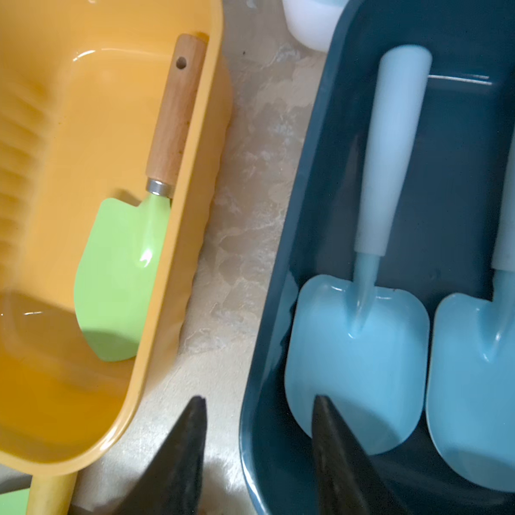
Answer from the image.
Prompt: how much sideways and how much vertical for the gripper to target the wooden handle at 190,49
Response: left by 41 millimeters, up by 113 millimeters

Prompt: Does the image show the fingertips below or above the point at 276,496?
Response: above

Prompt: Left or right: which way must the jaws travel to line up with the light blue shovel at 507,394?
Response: right

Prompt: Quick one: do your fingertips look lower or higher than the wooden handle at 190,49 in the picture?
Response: lower

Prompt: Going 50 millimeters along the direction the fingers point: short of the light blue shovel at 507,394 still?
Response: no

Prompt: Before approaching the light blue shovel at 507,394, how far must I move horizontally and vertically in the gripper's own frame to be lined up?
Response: right by 122 millimeters, down by 32 millimeters

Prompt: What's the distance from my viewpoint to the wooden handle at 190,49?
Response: 167 millimeters

